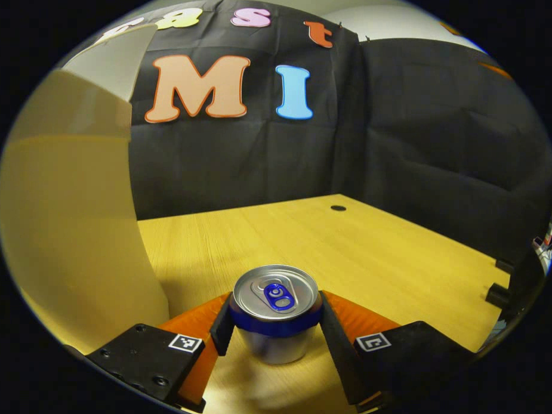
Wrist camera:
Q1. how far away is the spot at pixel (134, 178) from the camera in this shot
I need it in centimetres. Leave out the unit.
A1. 48.0

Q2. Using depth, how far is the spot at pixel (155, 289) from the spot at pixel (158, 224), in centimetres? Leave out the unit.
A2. 35.4

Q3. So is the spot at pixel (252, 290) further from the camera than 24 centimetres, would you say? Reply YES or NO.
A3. NO

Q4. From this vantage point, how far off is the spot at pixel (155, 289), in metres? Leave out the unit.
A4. 0.169

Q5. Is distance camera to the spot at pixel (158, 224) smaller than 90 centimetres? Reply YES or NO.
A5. YES

